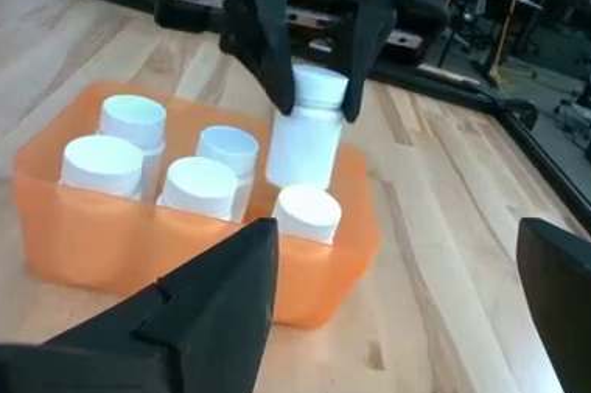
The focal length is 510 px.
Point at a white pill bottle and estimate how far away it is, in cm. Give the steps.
Location: (305, 129)
Endpoints: (273, 121), (339, 135)
Size in the image = sqrt((339 - 273)^2 + (135 - 121)^2) = 67 px
Actual size ≈ 3.6 cm
Distance from the camera = focal length * actual size / size in the image = 510 * 3.6 / 67 = 27.4 cm
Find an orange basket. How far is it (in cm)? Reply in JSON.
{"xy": [108, 241], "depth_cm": 24.3}
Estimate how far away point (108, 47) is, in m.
0.535
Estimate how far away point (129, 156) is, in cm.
25.4
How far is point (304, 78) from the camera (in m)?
0.265
